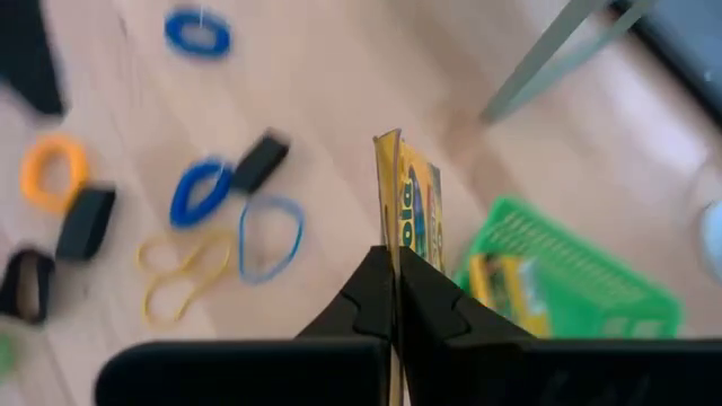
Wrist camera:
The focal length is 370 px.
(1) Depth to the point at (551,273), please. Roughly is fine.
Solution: approximately 308 mm
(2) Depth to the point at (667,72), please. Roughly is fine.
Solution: approximately 407 mm
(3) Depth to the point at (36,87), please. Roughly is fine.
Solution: approximately 107 mm
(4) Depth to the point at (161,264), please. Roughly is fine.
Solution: approximately 270 mm
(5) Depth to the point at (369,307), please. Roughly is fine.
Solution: approximately 68 mm
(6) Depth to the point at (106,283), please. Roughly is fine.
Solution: approximately 261 mm
